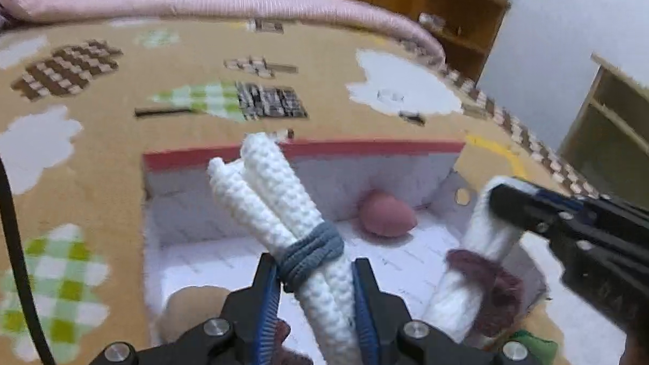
Width-wise, the pink soft ball located at (387, 214) comes in at 3.6 centimetres.
The pink soft ball located at (387, 214) lies at a distance from the tan patterned blanket located at (57, 136) of about 38.6 centimetres.
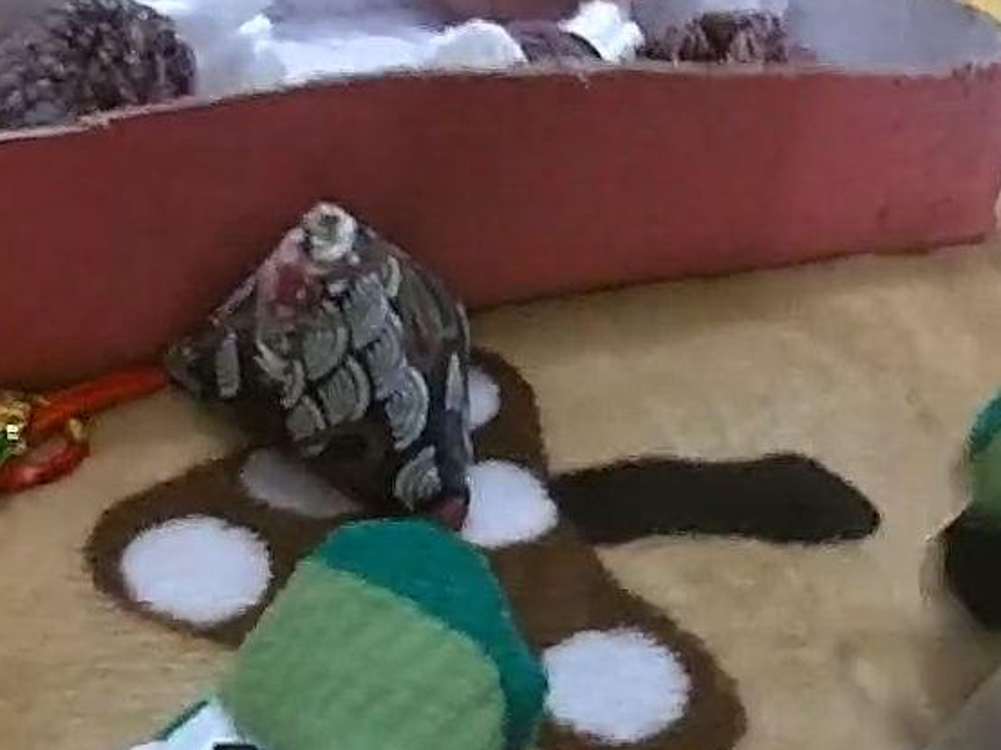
Width-wise, the dark patterned pouch located at (347, 364) comes in at 4.3 centimetres.
The long red cardboard box located at (412, 192) lies at a distance from the dark patterned pouch located at (347, 364) of about 4.0 centimetres.
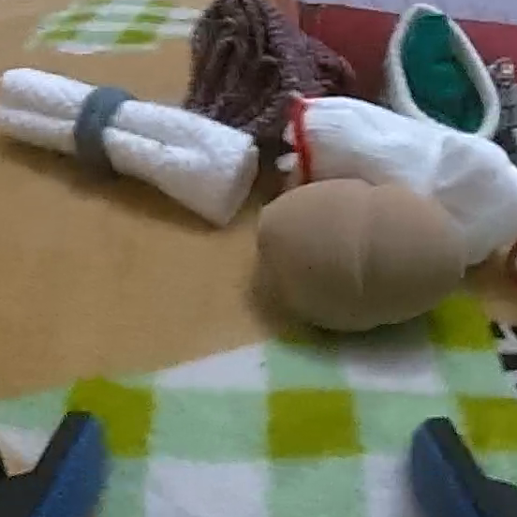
Width-wise, the tan sock ball located at (361, 253) comes in at 3.8 centimetres.
The tan sock ball located at (361, 253) lies at a distance from the rolled white towel located at (127, 141) of about 8.8 centimetres.
